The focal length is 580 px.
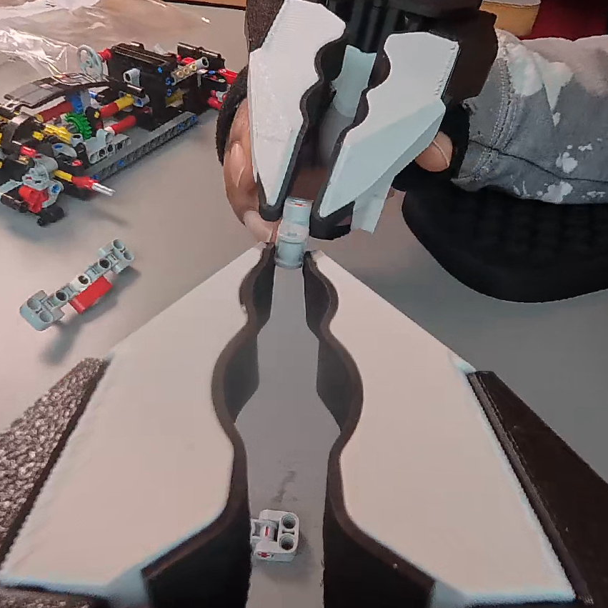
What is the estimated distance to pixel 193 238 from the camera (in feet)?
1.142

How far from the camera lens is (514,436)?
0.084 m

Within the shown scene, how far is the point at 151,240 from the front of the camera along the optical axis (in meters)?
0.343

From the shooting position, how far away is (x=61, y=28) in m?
0.523

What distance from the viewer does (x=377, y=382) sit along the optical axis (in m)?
0.093

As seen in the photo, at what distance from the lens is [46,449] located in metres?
0.078

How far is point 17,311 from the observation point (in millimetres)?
294

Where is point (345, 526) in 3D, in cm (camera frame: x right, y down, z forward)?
(0.5, 2.7, 7.0)

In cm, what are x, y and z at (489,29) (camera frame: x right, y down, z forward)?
(6.8, -10.2, 21.9)

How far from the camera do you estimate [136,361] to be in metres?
0.096

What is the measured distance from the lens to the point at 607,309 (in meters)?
0.322

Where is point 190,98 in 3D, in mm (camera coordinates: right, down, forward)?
(-91, -162, 454)
